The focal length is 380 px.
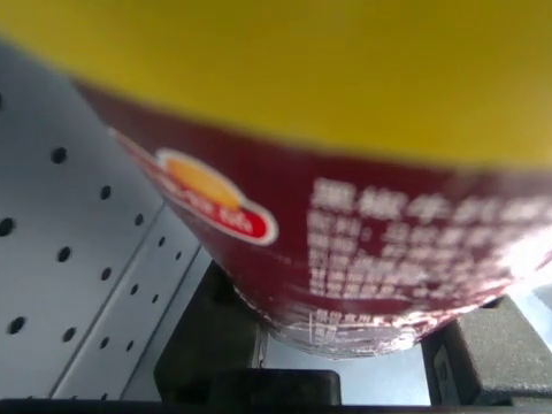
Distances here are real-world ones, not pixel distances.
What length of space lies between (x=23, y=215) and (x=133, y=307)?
77 mm

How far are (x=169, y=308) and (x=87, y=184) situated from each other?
0.325ft

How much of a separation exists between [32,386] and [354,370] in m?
0.14

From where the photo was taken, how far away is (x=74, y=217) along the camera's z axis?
0.13 m

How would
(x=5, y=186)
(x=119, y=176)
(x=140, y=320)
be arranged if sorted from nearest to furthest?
(x=5, y=186), (x=119, y=176), (x=140, y=320)

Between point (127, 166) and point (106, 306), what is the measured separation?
0.06 meters

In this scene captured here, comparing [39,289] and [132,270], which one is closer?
[39,289]

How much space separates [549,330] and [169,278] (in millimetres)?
202

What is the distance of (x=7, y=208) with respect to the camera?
0.354 ft

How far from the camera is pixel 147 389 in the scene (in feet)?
0.63

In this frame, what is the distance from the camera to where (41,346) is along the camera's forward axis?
13.4 cm

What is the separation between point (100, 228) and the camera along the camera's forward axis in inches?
5.55

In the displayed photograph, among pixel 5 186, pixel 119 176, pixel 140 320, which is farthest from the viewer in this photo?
pixel 140 320

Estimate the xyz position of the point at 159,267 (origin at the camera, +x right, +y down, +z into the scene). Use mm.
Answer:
(-55, 29, 185)

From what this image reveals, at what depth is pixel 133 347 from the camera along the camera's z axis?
0.616 ft

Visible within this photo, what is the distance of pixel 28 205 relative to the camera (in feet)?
0.37

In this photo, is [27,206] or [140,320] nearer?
[27,206]

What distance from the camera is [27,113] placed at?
105 mm

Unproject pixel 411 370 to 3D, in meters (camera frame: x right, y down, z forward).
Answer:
(0.069, 0.083, 0.186)

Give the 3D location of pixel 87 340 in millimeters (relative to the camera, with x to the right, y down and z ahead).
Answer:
(-74, 53, 155)

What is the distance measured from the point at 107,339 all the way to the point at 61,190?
77 mm

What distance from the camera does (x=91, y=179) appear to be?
0.13m

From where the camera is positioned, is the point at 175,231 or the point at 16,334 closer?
the point at 16,334
